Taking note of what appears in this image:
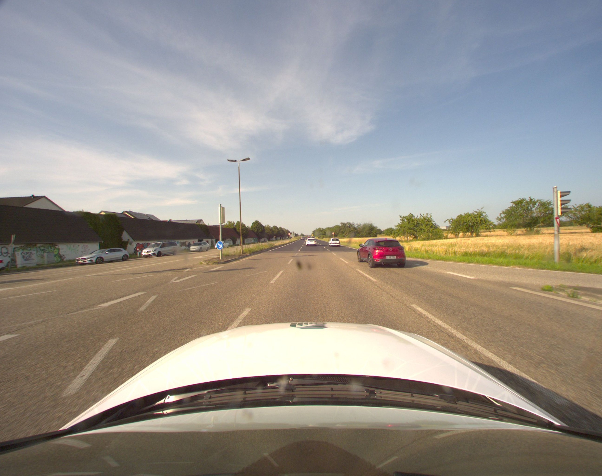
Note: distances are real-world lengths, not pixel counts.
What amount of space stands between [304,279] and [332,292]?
2149mm

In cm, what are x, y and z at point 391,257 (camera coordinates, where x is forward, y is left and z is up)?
(1044, -402, -95)

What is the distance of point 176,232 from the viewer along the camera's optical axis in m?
51.1

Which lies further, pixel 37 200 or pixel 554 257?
pixel 37 200

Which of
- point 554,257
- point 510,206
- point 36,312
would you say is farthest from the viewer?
point 510,206

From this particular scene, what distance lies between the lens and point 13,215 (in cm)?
2376

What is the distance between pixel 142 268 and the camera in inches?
522

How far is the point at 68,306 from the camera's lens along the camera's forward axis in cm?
542

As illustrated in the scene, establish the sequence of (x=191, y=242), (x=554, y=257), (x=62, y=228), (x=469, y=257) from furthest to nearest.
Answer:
(x=191, y=242), (x=62, y=228), (x=469, y=257), (x=554, y=257)

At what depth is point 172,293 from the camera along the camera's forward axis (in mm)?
6435

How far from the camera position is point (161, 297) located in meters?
5.99

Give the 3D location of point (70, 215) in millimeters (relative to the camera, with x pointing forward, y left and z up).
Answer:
(29916, 31232, 2826)

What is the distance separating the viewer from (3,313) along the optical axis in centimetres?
503

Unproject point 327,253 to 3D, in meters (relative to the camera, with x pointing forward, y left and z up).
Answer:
(21.38, -2.11, -1.60)

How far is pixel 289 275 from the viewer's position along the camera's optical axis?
932cm

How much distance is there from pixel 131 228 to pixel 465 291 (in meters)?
47.2

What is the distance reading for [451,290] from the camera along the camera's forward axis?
636 centimetres

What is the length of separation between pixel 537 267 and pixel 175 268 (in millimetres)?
17740

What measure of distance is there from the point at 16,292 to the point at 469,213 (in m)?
52.4

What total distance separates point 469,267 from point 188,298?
40.2 ft

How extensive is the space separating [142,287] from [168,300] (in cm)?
228

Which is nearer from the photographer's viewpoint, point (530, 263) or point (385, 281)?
point (385, 281)
